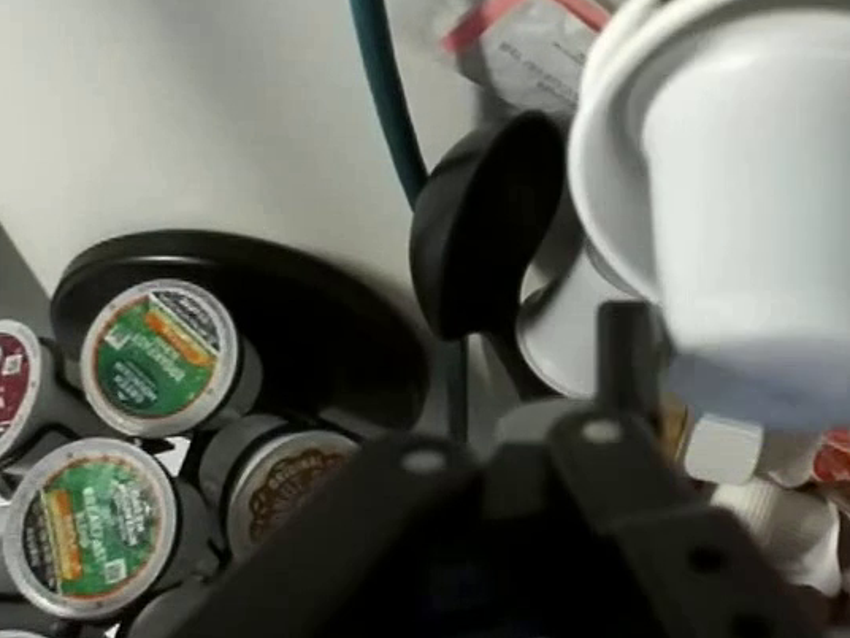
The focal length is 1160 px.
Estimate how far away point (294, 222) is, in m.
0.40
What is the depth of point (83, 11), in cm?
33.8
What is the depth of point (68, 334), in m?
0.43
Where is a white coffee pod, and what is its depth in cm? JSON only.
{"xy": [798, 203], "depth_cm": 15.1}
